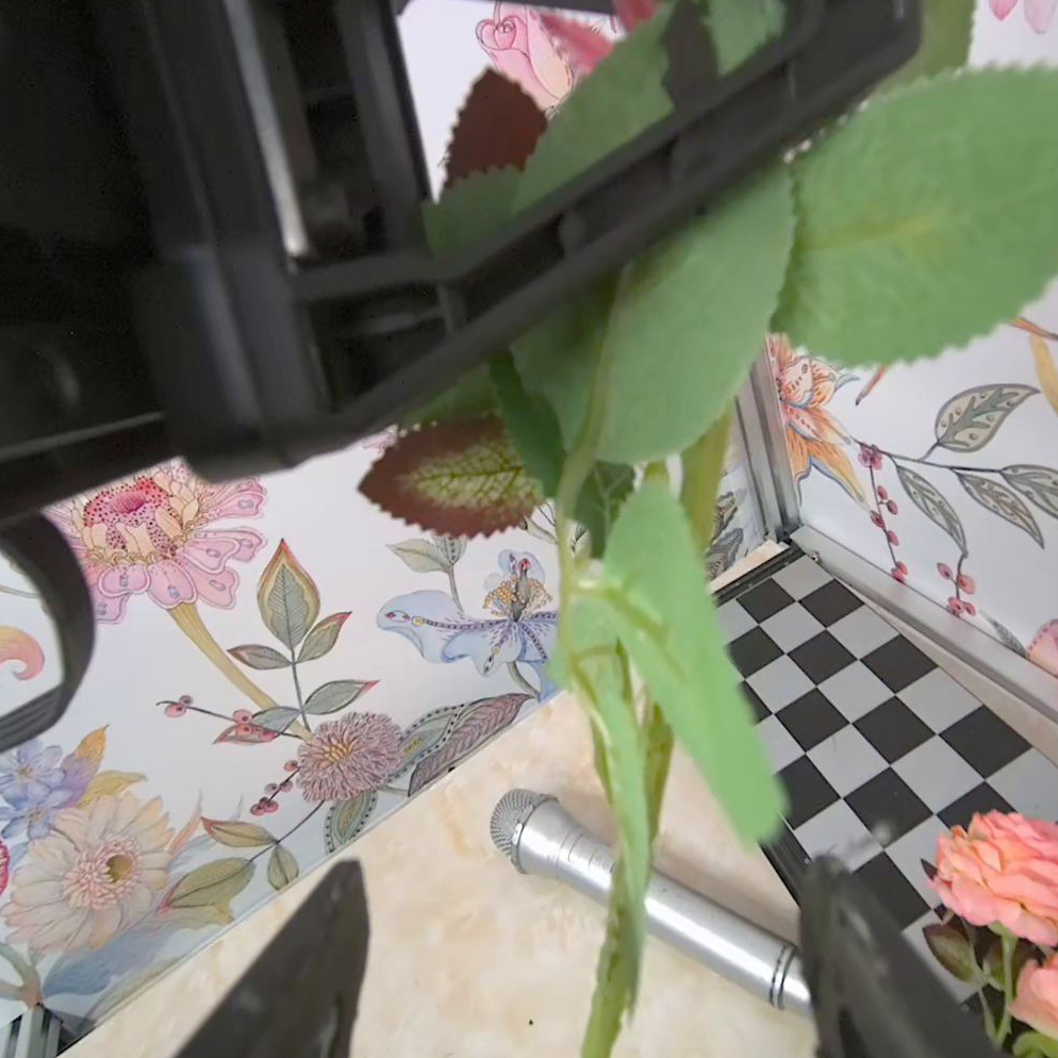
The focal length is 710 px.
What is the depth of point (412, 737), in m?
0.63
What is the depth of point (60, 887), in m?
0.54
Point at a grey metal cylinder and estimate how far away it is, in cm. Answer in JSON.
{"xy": [547, 844], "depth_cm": 46.9}
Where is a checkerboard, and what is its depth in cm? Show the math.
Location: (888, 747)
Edges: (789, 888), (962, 688)
Size in pixels = √((962 - 789)² + (888 - 688)²) = 264 px
Physical size ≈ 16.5 cm
Distance = focal length · physical size / size in pixels = 710 · 16.5 / 264 = 44.4 cm
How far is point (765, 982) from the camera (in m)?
0.38
